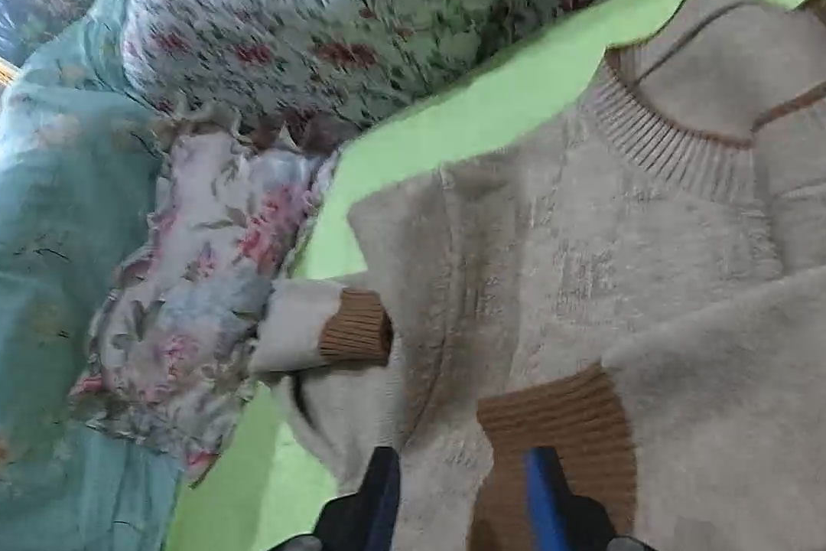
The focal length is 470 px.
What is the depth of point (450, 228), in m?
0.24
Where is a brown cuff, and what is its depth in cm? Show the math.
Pixel: (357, 330)
Endpoints: (354, 360), (355, 288)
Apparent size = √((355 - 354)² + (360 - 288)²) = 72 px
Physical size ≈ 5.0 cm
Depth = focal length · physical size / apparent size = 470 · 5.0 / 72 = 32.6 cm
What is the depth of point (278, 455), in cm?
40.6
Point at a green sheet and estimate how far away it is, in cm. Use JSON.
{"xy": [264, 493], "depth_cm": 40.0}
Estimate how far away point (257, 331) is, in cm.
50.6
